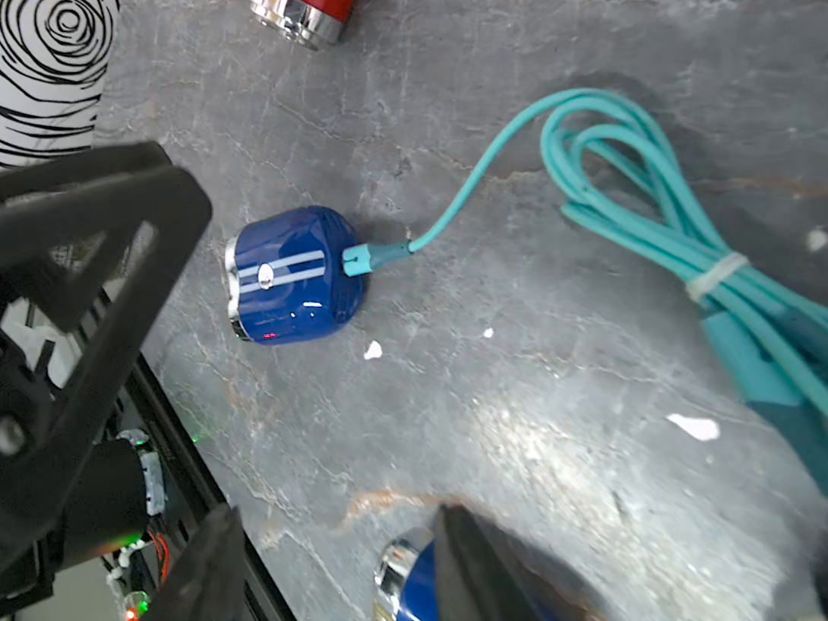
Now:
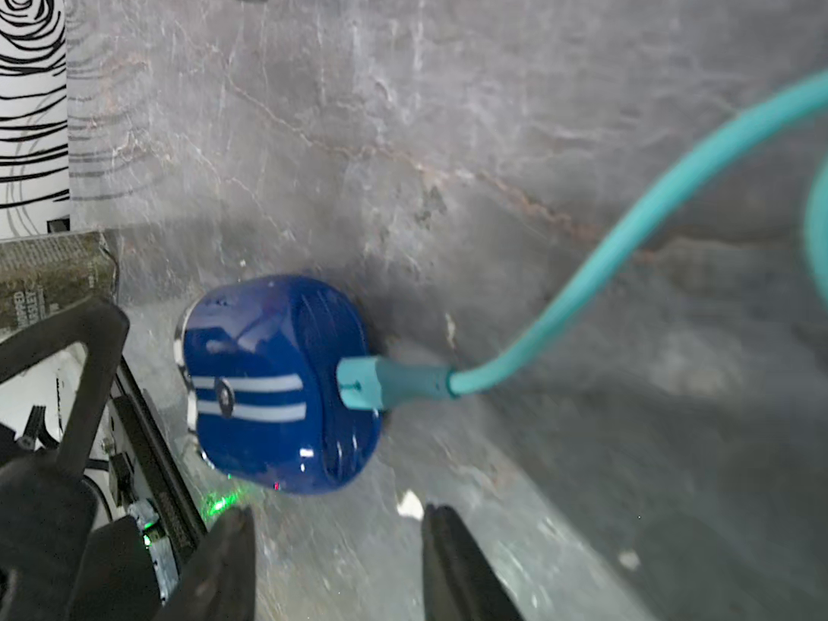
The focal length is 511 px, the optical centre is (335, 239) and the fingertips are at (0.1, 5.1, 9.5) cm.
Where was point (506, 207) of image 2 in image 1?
[443, 165]
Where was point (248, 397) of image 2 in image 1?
[285, 269]
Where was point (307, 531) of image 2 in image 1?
[293, 401]
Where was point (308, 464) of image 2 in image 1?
[316, 311]
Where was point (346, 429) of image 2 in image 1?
[344, 288]
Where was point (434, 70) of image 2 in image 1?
[411, 97]
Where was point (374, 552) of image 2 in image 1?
[344, 393]
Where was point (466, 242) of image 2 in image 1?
[421, 185]
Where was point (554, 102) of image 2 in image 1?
[467, 114]
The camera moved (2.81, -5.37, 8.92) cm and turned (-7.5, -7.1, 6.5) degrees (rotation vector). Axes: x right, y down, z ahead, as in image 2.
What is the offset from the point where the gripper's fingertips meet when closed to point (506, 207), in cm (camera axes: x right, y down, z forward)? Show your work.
Match in image 1: (443, 165)
Lens distortion: small
With the camera's turn undone = (443, 165) rotated by (7.5, 7.1, -6.5) degrees = (502, 75)
Shift in y = 75 − 207 = -132 px
Pixels from centre = 75 − 239 = -164 px
Depth = (focal length × move down − pixels from centre × move ahead) / shift = (511 × (-5.37) − (-164) × 8.92) / (-132) = (-2744.07 − (-1462.88)) / (-132) = -1281.19 / (-132) = 9.7 cm
Right of the camera = (x − centre x) × depth / focal length = (506 − 335) × 9.7 / 511 = 3.2 cm
Down from the camera = (y − centre y) × depth / focal length = (207 − 239) × 9.7 / 511 = -0.6 cm
From the fingertips = (right, down, depth) − fingertips = (3.2, -0.6, 9.7) − (0.1, 5.1, 9.5) = (3.1, -5.7, 0.2) cm
Between the fingers? no
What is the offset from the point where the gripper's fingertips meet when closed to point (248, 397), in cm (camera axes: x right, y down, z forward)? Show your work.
Match in image 1: (285, 269)
Lens distortion: small
With the camera's turn undone = (285, 269) rotated by (7.5, 7.1, -6.5) degrees = (348, 204)
Shift in y = 204 − 397 = -193 px
Pixels from centre = 204 − 239 = -35 px
Depth = (focal length × move down − pixels from centre × move ahead) / shift = (511 × (-5.37) − (-35) × 8.92) / (-193) = (-2744.07 − (-312.2)) / (-193) = -2431.87 / (-193) = 12.6 cm
Right of the camera ≈ -2.1 cm
Down from the camera ≈ 3.6 cm
From the fingertips = (right, down, depth) − fingertips = (-2.1, 3.6, 12.6) − (0.1, 5.1, 9.5) = (-2.2, -1.5, 3.1) cm
Between the fingers? no
